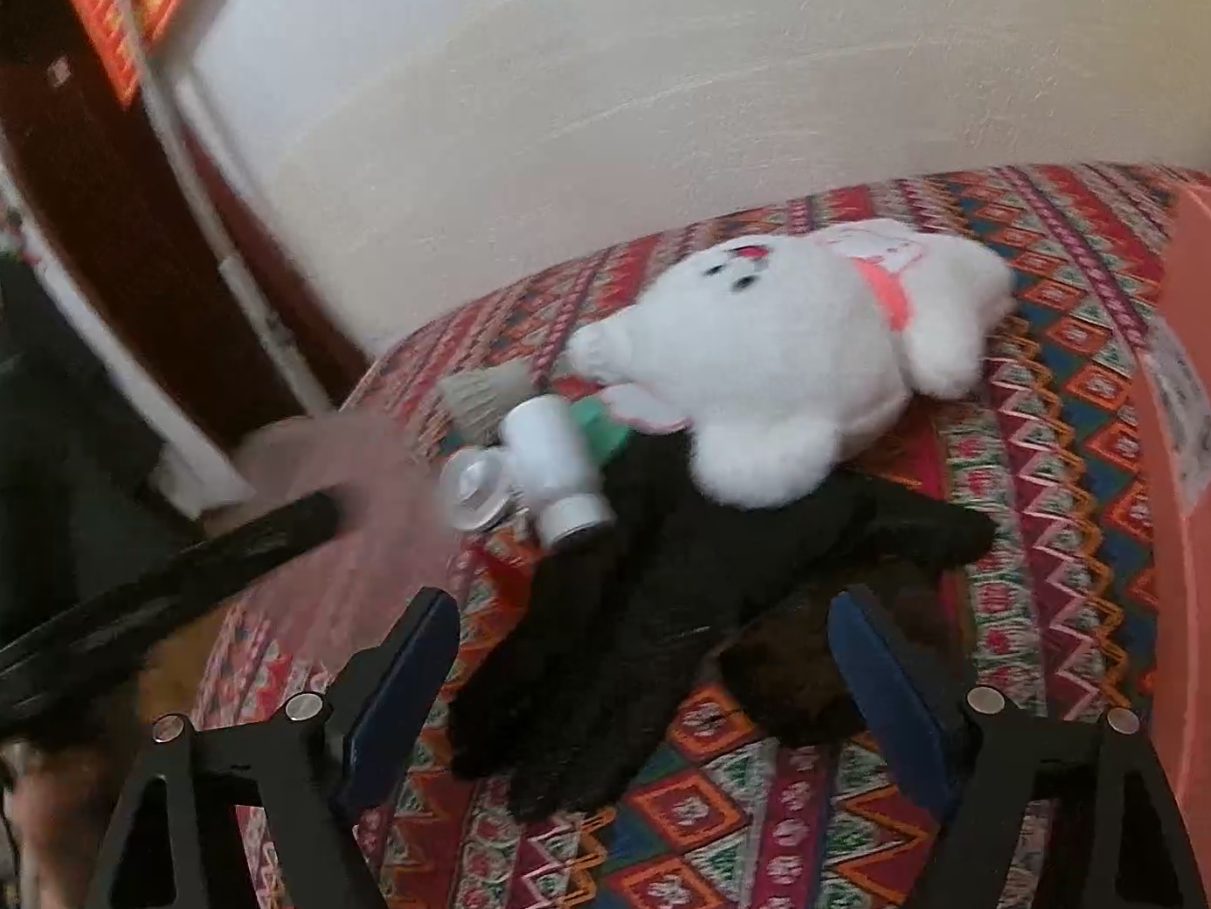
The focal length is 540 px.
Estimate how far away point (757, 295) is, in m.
0.209
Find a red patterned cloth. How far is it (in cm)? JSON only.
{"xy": [744, 862], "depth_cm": 15.1}
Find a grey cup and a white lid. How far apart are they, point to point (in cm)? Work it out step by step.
Grey cup: at (482, 390), depth: about 35.3 cm
White lid: at (478, 495), depth: about 32.4 cm
Offset in the image plane: about 6.9 cm
Depth offset = 35.3 - 32.4 = 2.9 cm
Straight-line distance = sqrt(offset in the image plane^2 + depth offset^2) = sqrt(6.9^2 + 2.9^2) = 7.5 cm
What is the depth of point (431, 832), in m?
0.199
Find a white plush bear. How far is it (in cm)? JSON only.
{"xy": [788, 364], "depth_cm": 19.8}
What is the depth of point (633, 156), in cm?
51.8
